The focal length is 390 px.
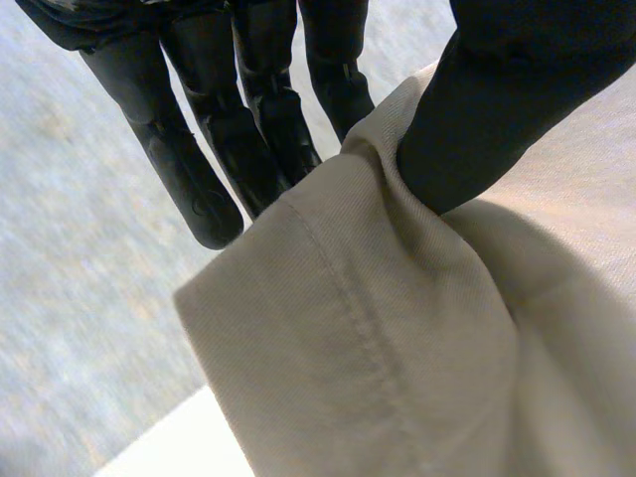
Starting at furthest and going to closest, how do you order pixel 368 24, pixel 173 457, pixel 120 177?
pixel 368 24 > pixel 120 177 > pixel 173 457

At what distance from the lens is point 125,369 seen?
530 millimetres

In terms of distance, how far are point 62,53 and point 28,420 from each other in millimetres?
469

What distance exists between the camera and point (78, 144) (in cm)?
49.2

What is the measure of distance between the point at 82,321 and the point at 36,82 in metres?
0.30

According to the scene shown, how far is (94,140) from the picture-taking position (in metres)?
0.50

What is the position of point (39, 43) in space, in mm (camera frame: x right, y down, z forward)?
(-340, -242, 471)

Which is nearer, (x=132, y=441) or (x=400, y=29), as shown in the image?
(x=132, y=441)

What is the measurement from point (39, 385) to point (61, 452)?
0.10 meters

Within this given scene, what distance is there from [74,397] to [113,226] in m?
0.23

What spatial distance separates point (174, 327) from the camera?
1.792 feet

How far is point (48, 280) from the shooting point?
0.49 m

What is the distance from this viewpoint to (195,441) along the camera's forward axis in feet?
1.45

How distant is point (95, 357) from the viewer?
51.8 centimetres

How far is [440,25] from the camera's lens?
25.28 inches

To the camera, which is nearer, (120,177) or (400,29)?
(120,177)

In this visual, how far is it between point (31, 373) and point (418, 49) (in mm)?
732

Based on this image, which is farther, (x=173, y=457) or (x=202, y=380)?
(x=202, y=380)

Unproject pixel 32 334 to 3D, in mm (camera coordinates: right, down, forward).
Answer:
(-365, 118, 492)

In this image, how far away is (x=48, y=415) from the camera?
50.5cm

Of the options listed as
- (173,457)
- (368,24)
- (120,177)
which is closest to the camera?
(173,457)

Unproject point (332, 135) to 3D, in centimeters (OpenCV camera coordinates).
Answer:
(2.1, -16.3, 59.8)

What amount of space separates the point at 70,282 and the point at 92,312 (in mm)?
48
